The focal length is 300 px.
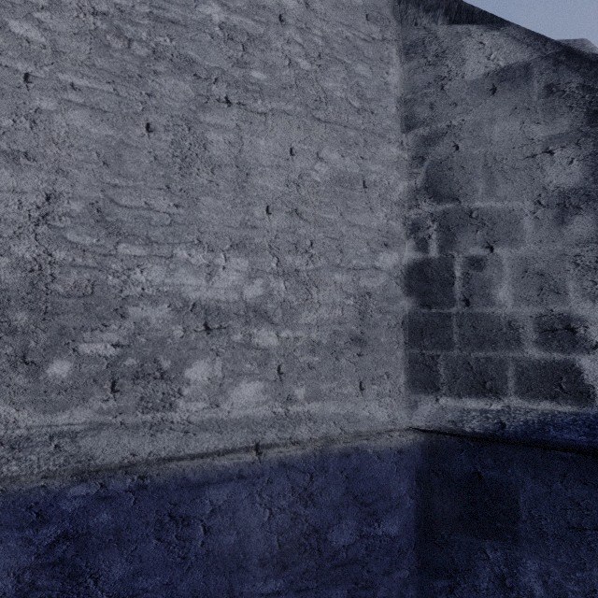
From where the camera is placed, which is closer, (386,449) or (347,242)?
(386,449)

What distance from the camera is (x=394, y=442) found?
210 cm

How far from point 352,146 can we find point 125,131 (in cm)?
167

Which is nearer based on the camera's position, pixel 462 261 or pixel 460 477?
pixel 460 477

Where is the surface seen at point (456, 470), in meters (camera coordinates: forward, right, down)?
(2.10, 1.11, 1.21)

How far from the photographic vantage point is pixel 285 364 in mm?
2064

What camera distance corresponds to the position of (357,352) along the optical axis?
2273 millimetres

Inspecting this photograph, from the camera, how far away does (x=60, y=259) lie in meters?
1.68

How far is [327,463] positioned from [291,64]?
2.96 meters

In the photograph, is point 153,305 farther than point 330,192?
No

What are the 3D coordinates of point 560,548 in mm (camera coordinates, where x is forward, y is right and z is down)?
(1839, 1606, 1531)

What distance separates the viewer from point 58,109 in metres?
1.77

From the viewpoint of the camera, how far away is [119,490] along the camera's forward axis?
59.3 inches

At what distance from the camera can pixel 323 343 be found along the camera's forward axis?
7.17 ft

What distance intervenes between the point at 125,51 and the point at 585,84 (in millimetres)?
3240

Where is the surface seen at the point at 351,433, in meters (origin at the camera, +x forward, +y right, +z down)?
(2.05, 0.36, 0.92)

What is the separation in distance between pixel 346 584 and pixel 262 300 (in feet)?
6.22

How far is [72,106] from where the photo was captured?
179cm

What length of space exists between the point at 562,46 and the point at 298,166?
2.18 m

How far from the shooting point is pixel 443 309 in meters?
2.38

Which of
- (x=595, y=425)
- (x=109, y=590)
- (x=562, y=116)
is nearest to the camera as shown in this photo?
(x=109, y=590)

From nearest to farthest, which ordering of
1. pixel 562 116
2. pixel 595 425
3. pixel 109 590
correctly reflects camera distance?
pixel 109 590 → pixel 595 425 → pixel 562 116

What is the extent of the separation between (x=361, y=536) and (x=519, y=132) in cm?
317
